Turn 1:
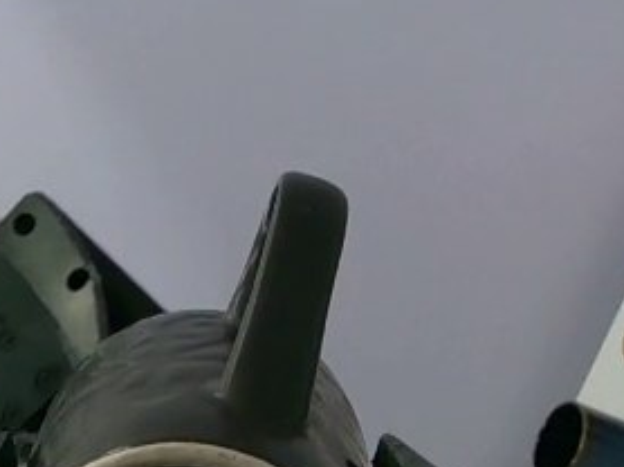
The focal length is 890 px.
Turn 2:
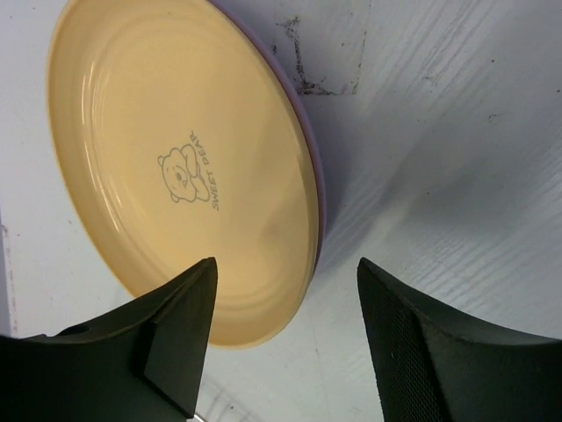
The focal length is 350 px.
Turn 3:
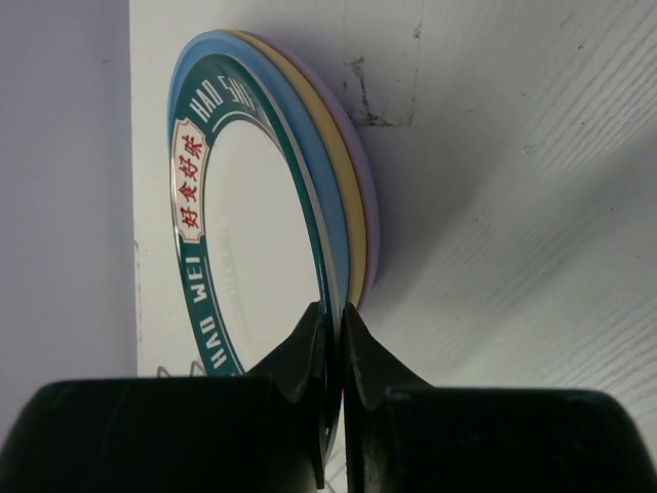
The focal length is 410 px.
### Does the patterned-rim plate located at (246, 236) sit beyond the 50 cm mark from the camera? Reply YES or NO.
NO

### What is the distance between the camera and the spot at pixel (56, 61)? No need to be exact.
35 cm

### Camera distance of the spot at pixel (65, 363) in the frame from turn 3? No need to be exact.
67 cm

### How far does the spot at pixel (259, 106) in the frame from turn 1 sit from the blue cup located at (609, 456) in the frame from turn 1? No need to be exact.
41 cm

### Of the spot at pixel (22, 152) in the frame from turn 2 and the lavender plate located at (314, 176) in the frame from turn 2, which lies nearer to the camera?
The lavender plate located at (314, 176) in the frame from turn 2

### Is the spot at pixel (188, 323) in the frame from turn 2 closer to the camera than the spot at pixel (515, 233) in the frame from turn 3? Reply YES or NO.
YES

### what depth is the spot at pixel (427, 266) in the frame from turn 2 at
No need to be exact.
16 cm

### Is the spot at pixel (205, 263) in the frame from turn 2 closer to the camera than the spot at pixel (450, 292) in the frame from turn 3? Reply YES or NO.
YES

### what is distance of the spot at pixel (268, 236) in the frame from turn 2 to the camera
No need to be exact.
19 cm

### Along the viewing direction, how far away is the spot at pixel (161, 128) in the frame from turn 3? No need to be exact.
36 cm

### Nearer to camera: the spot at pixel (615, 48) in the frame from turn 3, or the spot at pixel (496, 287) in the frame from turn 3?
The spot at pixel (615, 48) in the frame from turn 3

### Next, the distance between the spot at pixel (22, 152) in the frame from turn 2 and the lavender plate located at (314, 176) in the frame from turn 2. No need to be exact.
31 cm

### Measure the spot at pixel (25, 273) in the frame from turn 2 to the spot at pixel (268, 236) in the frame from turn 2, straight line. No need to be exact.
40 cm

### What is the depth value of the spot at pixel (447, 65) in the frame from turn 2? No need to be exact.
13 cm

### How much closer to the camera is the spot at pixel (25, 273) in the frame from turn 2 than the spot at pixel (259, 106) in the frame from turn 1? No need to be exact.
37 cm

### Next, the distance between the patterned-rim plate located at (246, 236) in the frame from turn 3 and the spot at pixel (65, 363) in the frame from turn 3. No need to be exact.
60 cm

